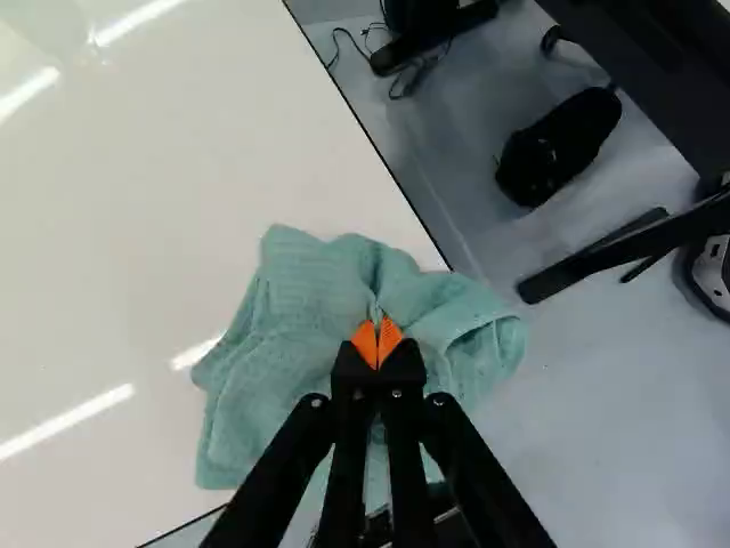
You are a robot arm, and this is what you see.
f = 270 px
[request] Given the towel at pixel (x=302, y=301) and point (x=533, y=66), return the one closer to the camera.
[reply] the towel at pixel (x=302, y=301)
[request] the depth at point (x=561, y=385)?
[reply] 90.0 cm
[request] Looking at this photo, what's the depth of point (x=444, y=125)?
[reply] 108.8 cm
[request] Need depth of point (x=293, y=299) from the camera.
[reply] 19.5 cm
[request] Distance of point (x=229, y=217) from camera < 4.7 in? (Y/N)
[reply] N
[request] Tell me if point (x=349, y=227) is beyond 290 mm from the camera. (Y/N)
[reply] N
